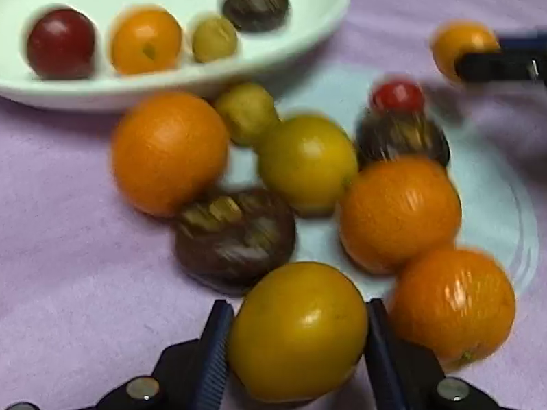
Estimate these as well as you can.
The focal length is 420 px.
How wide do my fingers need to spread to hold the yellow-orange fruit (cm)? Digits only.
3.6
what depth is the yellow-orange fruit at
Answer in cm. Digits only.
9.9
